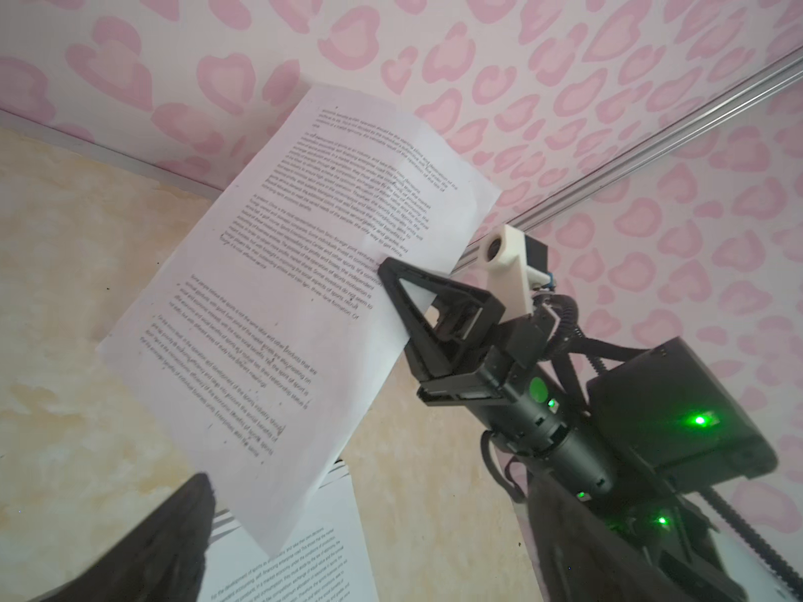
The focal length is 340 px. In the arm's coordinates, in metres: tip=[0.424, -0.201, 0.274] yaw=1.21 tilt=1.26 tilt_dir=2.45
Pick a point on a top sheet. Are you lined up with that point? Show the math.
Top sheet: at (257, 341)
Where the gripper would land if it went straight down: (97, 549)
Gap right in the picture ≈ 0.015 m
Gap up in the picture ≈ 0.104 m
Picture right, in the arm's axes = (cos(yaw), sin(yaw)) = (cos(1.21), sin(1.21)) = (0.353, 0.936)
Picture up, in the arm's axes = (-sin(yaw), cos(yaw)) = (-0.936, 0.353)
Move = gap right × picture right + gap up × picture up = 0.015 × (0.353, 0.936) + 0.104 × (-0.936, 0.353) = (-0.092, 0.051) m
Goal = tip + move = (0.424, -0.201) + (-0.092, 0.051) = (0.332, -0.150) m
Length of the move = √((-0.092)² + 0.051²) = 0.105 m
Lined up (within 0.02 m)? 0.105 ≥ 0.02, so no
